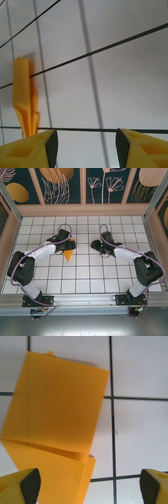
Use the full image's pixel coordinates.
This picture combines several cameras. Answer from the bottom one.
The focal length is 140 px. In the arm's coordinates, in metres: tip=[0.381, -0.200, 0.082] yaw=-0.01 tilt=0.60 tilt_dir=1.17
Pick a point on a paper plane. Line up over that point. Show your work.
Paper plane: pixel (54, 415)
Where the gripper would land: (74, 459)
Gap right in the image ≈ -0.021 m
Gap up in the image ≈ 0.050 m
Image right, in the arm's axes = (cos(yaw), sin(yaw)) = (cos(-0.01), sin(-0.01)) = (1.000, -0.010)
Image up, in the arm's axes = (-sin(yaw), cos(yaw)) = (0.010, 1.000)
Move = gap right × image right + gap up × image up = -0.021 × (1.000, -0.010) + 0.050 × (0.010, 1.000) = (-0.021, 0.050) m
Target = tip + move = (0.381, -0.200) + (-0.021, 0.050) = (0.360, -0.150) m
Distance to move = √((-0.021)² + 0.050²) = 0.054 m
Already lined up (within 0.02 m)? 0.054 ≥ 0.02, so no
